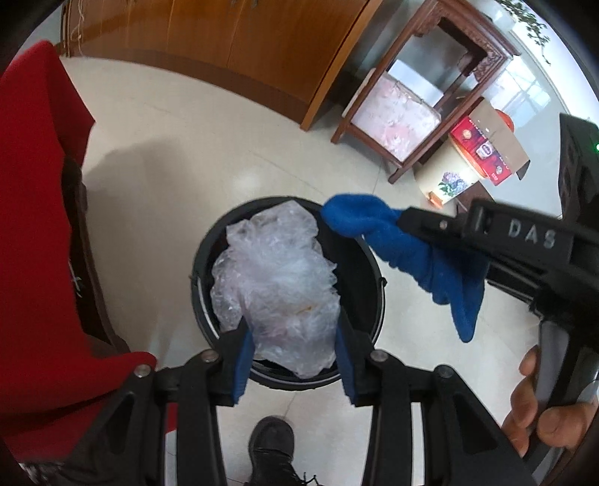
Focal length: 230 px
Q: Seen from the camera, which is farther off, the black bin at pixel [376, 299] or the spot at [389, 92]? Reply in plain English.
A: Probably the spot at [389, 92].
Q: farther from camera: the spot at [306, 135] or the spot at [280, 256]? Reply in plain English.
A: the spot at [306, 135]
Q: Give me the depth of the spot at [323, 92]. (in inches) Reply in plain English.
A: Roughly 24.0 in from the viewpoint.
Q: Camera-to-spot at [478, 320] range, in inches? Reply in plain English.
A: Estimated at 29.2 in.
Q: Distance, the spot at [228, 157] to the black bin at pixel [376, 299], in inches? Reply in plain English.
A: 21.6 in
